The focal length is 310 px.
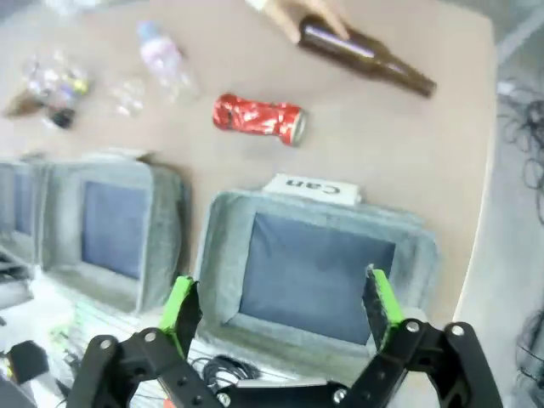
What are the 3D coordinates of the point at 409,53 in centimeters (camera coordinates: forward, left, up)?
(36.6, -19.1, 22.0)

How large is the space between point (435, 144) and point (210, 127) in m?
0.325

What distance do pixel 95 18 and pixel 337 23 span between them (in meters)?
0.517

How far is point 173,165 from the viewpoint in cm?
47.3

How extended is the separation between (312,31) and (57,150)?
564mm

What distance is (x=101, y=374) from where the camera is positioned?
0.239ft

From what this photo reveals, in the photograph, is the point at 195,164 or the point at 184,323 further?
the point at 195,164

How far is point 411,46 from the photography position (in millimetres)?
364

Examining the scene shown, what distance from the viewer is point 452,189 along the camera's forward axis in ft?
1.210

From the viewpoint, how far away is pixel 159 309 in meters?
0.503

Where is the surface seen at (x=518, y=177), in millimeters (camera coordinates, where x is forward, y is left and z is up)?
(1022, -1047, 139)

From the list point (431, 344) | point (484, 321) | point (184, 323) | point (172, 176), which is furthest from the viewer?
point (484, 321)

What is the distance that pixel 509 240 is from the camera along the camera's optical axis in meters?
1.049

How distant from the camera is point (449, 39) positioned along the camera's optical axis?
0.347m

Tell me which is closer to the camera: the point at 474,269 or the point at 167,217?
the point at 167,217

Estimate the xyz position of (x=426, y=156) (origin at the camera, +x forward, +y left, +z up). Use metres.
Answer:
(0.375, -0.205, 0.071)

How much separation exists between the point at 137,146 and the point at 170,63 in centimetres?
15.2

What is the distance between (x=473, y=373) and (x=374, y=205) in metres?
0.341

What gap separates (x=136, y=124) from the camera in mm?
486

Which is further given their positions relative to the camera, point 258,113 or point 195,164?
point 195,164

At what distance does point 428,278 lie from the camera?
0.318 m

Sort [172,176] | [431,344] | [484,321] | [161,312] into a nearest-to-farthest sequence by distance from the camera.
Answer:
1. [431,344]
2. [172,176]
3. [161,312]
4. [484,321]

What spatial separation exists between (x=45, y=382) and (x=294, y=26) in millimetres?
1298
